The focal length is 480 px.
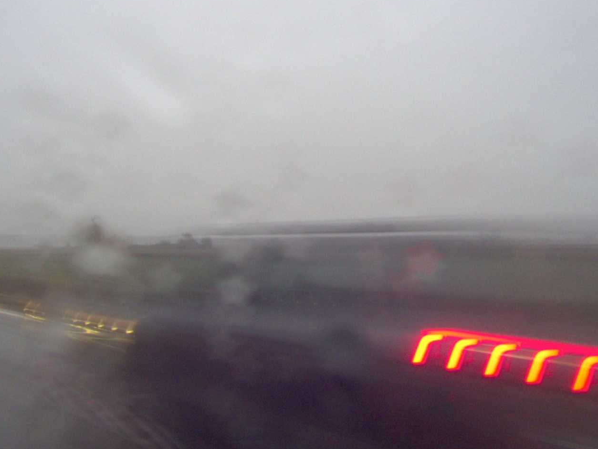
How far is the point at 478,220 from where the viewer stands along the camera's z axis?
2187mm

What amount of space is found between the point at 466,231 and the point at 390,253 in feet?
1.29

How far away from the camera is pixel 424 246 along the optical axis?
2199 millimetres

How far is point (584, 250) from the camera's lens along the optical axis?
2017mm

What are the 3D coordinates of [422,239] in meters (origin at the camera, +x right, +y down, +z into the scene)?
(0.55, 0.07, 2.19)

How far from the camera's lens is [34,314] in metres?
11.3

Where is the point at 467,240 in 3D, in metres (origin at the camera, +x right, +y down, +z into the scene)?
(0.85, 0.08, 2.50)

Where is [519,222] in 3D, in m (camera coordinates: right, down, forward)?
(0.92, -0.01, 2.07)

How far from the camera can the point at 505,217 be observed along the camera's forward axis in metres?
2.11

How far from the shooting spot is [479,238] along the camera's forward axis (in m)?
2.09

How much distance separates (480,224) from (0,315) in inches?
452

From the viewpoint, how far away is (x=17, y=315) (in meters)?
11.0

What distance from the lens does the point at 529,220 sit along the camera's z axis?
2.06m

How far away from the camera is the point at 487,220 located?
85.0 inches
